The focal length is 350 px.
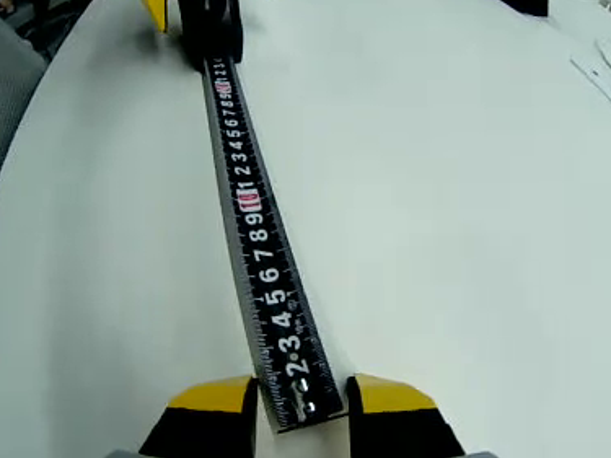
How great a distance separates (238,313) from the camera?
144mm

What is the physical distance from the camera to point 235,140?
18.3 centimetres

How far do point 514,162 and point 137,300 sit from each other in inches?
9.08

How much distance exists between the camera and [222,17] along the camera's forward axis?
0.672ft

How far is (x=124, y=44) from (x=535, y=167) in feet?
1.220

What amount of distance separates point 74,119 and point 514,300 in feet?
1.033

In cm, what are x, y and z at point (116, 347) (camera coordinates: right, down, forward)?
(-8.4, 5.5, 13.3)

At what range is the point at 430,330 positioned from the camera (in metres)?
0.140

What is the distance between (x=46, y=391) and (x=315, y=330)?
133 mm

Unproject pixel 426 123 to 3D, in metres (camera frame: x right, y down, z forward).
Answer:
(0.078, -0.068, 0.207)

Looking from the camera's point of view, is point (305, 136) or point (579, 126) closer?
point (305, 136)

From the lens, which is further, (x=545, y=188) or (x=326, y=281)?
(x=545, y=188)

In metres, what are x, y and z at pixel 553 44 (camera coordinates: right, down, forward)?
(0.311, -0.223, 0.302)

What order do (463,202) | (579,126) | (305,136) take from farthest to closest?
(579,126) → (305,136) → (463,202)

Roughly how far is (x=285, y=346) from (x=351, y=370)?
30 mm

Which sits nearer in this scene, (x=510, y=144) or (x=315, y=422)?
(x=315, y=422)

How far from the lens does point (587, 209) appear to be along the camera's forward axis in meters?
0.174

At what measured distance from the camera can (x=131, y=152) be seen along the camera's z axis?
0.194m

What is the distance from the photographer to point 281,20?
0.284 m

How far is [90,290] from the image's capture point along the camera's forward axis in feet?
0.480

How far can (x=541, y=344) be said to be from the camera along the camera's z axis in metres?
0.133

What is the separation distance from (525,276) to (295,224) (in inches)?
4.82

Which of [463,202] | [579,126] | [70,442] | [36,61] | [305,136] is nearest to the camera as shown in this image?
[70,442]
